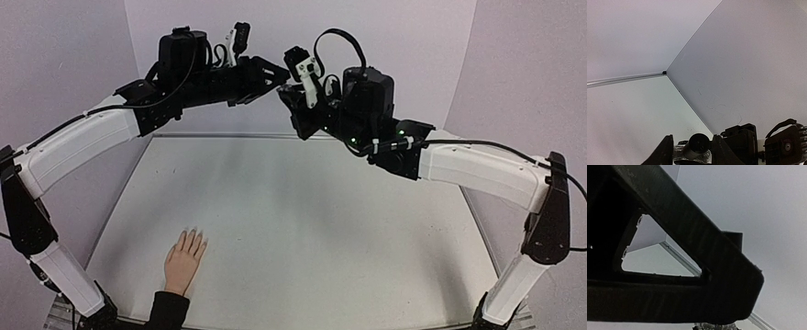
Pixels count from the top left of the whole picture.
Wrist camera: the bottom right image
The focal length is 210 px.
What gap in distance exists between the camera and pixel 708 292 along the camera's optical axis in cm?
7.3

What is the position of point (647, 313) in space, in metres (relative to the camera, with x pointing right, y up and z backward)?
(-0.017, -0.022, -0.068)

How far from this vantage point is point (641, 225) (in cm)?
75.6

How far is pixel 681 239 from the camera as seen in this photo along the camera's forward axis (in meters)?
0.07

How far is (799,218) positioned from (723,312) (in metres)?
0.47

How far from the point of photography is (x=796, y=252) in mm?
499

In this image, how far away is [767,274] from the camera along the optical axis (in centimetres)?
57.9

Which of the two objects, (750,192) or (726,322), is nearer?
(726,322)

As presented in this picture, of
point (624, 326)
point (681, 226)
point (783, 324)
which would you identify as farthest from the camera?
point (783, 324)

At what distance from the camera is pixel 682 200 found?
67 mm

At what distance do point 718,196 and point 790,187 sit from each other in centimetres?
23.4

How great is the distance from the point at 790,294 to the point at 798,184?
0.977ft

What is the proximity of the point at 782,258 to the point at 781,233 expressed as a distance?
0.07 metres

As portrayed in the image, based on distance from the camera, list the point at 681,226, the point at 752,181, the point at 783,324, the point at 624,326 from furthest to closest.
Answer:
the point at 783,324, the point at 752,181, the point at 624,326, the point at 681,226

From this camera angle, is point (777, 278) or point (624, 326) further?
point (777, 278)

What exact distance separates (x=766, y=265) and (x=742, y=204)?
7.35 inches

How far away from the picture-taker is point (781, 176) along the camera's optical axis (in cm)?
47.8

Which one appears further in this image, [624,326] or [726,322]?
[624,326]

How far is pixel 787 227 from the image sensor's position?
50.3 cm

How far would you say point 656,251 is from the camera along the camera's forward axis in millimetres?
800

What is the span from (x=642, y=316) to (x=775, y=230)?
516 millimetres

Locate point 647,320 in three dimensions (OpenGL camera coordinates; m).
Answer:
(-0.017, -0.025, -0.069)

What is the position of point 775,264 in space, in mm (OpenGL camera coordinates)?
(214, -49, -552)
